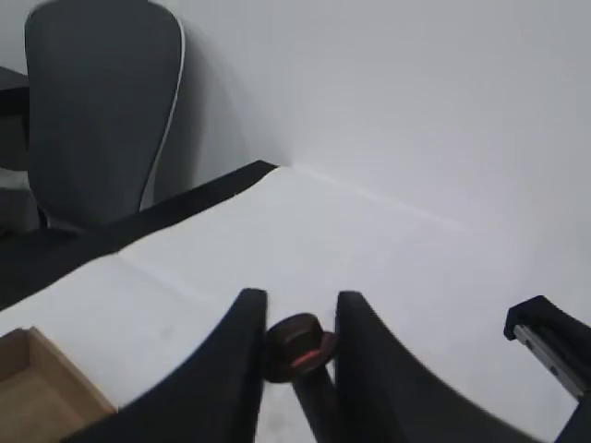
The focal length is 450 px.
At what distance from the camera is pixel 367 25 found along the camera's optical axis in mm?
672

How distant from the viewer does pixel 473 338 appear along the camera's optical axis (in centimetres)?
49.8

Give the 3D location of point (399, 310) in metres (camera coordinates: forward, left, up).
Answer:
(0.527, -0.119, -0.126)

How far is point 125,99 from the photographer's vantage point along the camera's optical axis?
0.889 meters

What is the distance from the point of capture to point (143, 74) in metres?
0.860

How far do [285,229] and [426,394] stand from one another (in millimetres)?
591

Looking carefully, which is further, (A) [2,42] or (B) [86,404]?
(A) [2,42]

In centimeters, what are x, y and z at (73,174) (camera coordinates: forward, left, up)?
(100.9, 48.9, 5.9)

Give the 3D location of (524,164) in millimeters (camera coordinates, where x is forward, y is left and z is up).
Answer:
(624, -309, 50)

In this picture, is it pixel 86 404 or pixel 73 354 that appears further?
pixel 73 354

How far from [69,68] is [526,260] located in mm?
926

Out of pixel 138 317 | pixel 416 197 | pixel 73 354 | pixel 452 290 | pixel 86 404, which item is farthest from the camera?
pixel 416 197

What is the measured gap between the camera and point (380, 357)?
0.083 m

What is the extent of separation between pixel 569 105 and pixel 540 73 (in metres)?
0.053

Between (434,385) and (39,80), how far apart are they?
1.143m

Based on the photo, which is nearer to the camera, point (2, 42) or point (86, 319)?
point (86, 319)

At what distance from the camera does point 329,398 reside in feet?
0.356

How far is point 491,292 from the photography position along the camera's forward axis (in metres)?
0.573

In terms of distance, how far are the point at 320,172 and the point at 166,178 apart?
1.461 ft

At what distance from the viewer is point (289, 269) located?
0.579m

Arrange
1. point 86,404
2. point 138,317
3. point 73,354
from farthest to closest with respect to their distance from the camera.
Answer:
1. point 138,317
2. point 73,354
3. point 86,404

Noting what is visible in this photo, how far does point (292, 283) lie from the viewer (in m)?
0.553

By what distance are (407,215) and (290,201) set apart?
18.9cm
